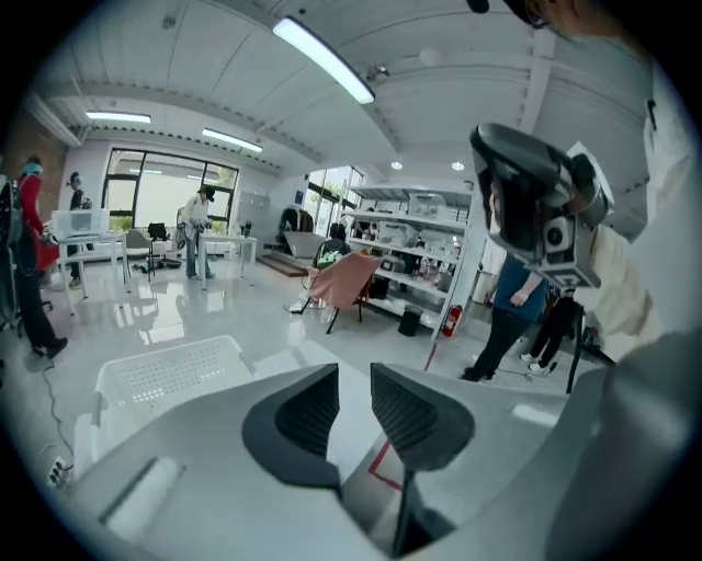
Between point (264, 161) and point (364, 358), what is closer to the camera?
point (364, 358)

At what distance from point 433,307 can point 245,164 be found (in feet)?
18.726

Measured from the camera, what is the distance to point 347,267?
1.491 m

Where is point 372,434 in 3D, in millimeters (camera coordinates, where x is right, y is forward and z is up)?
(52, 384, -451)

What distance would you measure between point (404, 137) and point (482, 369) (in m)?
3.286

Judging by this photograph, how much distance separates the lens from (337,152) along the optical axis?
2967mm

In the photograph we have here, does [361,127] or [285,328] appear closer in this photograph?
[285,328]

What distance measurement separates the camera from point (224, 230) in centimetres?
394.1

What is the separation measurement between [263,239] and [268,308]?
10.960 feet

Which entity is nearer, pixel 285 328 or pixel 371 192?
pixel 285 328

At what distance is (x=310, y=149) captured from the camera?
9.695 feet

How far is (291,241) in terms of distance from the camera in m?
4.342

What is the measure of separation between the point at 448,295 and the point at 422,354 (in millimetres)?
741

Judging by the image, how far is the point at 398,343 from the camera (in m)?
1.707

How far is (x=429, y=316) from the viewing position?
2.163 m

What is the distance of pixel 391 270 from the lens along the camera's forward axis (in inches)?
92.83

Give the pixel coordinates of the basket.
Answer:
[165,371]

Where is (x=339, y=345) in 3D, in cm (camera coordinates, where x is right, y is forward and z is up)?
(-14.3, 149.6, -60.3)
